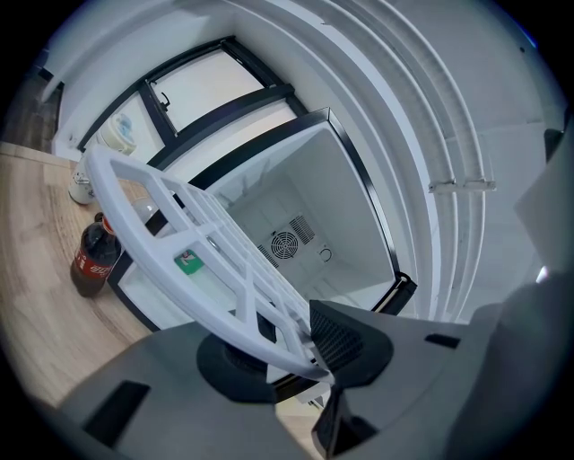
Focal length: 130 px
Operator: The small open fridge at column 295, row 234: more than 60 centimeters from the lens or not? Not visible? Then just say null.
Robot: No
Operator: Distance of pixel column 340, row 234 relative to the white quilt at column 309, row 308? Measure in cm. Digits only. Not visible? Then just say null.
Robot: null
